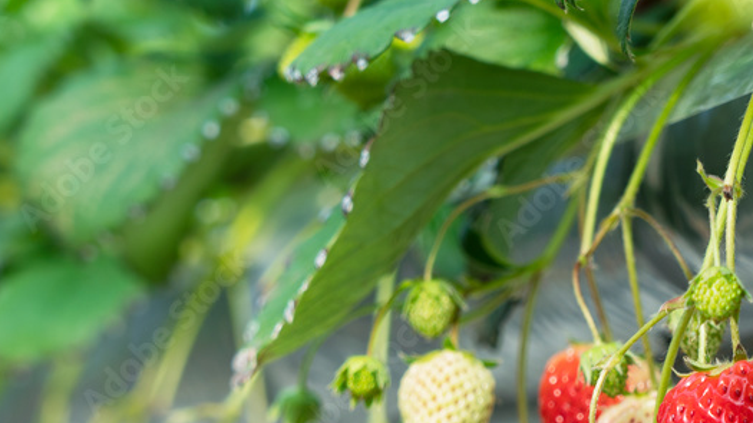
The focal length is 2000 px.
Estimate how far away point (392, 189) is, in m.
0.39
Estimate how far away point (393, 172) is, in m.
0.39
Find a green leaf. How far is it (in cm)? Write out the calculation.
Location: (413, 185)
Endpoints: (256, 354), (522, 73)
Span in pixels = √((522 − 256)² + (354 − 73)²) = 387 px
Physical span ≈ 7.7 cm
Depth = focal length × physical span / span in pixels = 2000 × 7.7 / 387 = 39.8 cm
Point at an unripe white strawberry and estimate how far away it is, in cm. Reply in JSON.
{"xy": [443, 413], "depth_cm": 39.6}
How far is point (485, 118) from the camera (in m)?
0.41
